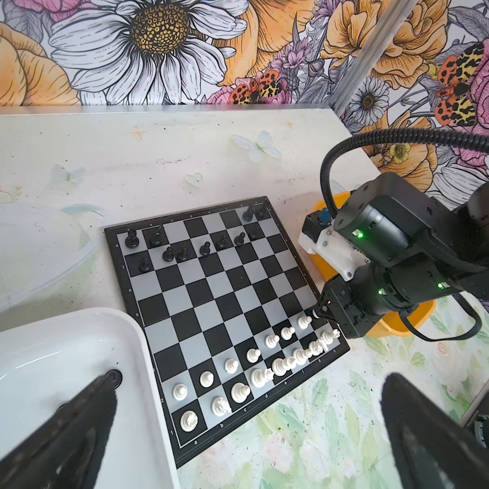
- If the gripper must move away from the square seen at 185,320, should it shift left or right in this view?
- Right
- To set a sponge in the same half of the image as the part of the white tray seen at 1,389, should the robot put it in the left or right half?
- Left
